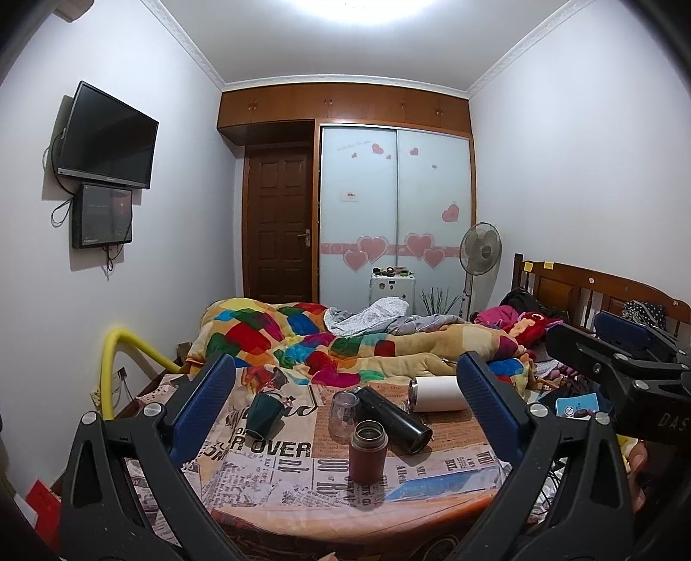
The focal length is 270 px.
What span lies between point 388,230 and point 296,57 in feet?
6.035

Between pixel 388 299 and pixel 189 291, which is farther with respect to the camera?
pixel 189 291

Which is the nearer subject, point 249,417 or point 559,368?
point 249,417

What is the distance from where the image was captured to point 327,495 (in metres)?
0.330

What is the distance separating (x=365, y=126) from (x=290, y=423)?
2.441 metres

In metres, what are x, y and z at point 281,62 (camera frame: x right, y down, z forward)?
(-0.581, -1.941, 1.747)

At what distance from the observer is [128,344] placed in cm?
108.8

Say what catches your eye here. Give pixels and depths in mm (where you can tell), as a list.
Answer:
- colourful patchwork quilt (346,345): 1058 mm
- newspaper-print cloth (277,471): 378 mm
- dark green cup (264,414): 467 mm
- clear glass (343,414)
- white cup (439,393): 513 mm
- yellow padded rail (107,368)

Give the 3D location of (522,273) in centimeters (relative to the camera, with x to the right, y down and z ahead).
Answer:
(124.4, -3.4, 157.8)

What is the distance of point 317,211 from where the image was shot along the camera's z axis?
2322 millimetres

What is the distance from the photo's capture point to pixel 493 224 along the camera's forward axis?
2.057m

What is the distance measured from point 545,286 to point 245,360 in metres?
1.679

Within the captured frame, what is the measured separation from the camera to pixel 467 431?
460 millimetres

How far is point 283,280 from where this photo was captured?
10.108 ft

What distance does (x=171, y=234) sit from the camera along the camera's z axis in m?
1.623

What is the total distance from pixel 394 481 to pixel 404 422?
121 mm

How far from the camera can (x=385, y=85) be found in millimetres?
2095

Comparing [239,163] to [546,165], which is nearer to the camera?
[546,165]
